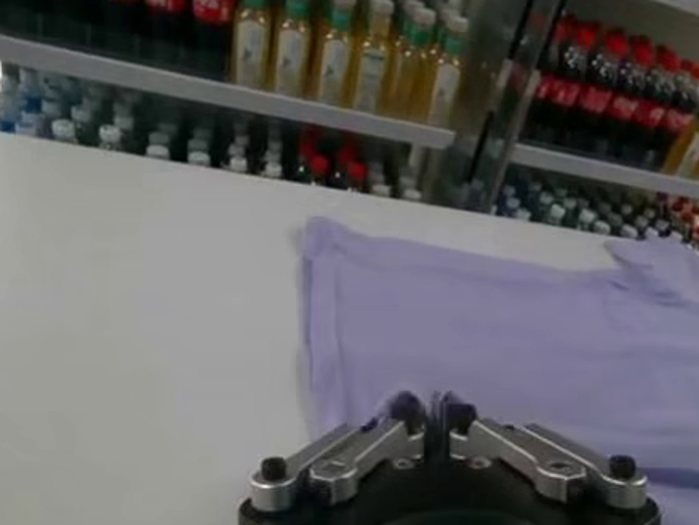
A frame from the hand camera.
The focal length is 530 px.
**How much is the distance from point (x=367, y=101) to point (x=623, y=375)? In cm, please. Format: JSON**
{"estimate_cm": 76.1}

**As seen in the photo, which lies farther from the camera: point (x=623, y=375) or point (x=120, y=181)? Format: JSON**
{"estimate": "point (x=120, y=181)"}

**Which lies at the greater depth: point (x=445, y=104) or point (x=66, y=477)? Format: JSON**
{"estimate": "point (x=445, y=104)"}

